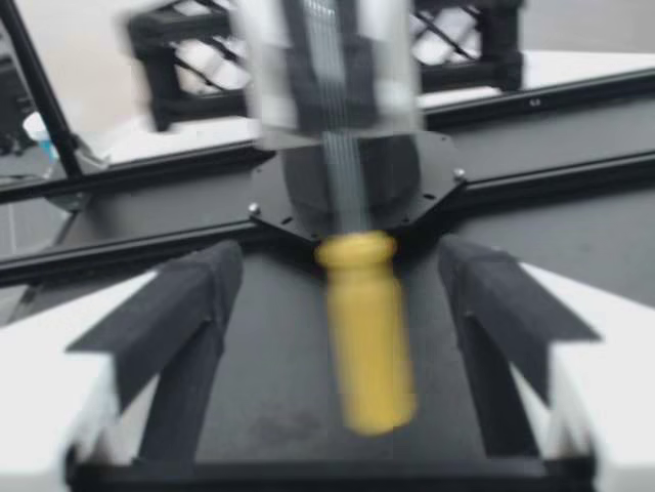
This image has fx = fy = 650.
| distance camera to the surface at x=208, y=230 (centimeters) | 61.7 |
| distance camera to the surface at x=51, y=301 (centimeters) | 59.5 |
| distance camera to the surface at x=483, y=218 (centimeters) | 59.0 |
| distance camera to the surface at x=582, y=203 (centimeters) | 58.4 |
